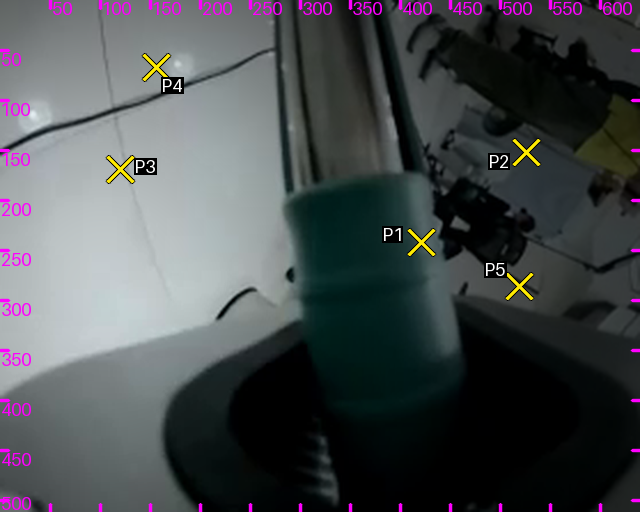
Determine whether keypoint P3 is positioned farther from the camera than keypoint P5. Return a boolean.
False
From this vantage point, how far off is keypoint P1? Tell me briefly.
That's 6.0cm.
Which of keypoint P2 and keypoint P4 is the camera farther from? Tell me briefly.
Keypoint P2 is deeper.
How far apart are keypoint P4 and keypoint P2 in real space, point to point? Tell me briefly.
Straight line: 357.4cm.
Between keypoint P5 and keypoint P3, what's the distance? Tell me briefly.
409.4cm
